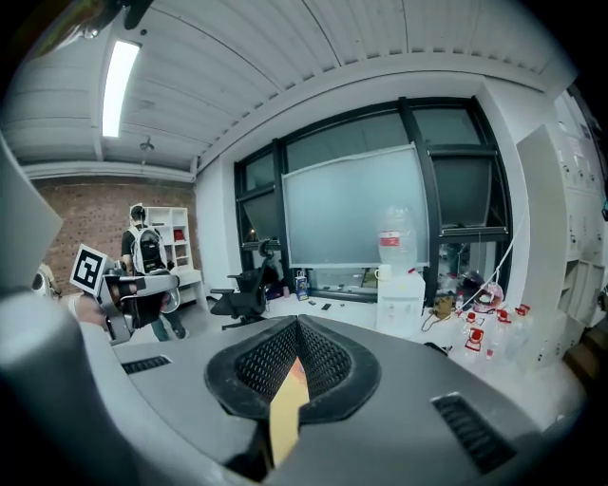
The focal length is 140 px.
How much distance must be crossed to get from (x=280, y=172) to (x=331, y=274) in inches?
59.98

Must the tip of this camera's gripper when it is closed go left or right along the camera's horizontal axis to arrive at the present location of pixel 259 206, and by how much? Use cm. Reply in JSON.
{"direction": "left", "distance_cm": 65.2}

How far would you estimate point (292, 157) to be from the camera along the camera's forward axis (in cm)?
184.9

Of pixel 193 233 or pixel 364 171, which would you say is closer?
pixel 364 171

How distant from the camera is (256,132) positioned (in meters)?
1.565

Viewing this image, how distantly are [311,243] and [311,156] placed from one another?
1.149 meters

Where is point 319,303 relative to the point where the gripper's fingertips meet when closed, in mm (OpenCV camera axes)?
(207, 611, 1473)

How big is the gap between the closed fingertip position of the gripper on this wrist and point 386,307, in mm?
1008

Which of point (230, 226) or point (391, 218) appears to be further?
point (230, 226)

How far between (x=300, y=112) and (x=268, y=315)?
2526 millimetres

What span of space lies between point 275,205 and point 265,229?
0.415m

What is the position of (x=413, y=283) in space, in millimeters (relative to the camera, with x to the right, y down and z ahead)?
(700, 238, 759)

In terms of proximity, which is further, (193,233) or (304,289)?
(193,233)

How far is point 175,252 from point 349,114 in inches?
133.07

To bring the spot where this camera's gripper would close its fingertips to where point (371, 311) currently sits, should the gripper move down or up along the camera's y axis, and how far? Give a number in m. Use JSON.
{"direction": "down", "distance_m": 0.598}

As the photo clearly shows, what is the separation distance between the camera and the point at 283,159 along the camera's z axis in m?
1.852

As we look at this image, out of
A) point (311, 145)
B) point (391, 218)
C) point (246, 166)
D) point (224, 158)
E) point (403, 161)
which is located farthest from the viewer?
point (246, 166)

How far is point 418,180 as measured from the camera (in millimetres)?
1123

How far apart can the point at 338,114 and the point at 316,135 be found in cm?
38.7

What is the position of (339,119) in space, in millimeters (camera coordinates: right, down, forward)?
(447, -1514, 1368)

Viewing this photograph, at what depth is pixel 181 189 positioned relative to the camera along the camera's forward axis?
7.466ft

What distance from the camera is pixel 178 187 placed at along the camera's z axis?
2.203 metres

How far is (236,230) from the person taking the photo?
7.312 ft

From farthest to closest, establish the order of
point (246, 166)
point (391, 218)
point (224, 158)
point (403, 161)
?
point (246, 166) → point (224, 158) → point (403, 161) → point (391, 218)

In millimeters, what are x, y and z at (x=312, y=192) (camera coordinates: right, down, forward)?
(119, -646, 1680)

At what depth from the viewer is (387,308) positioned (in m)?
0.849

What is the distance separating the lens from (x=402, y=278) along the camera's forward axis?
2.627 ft
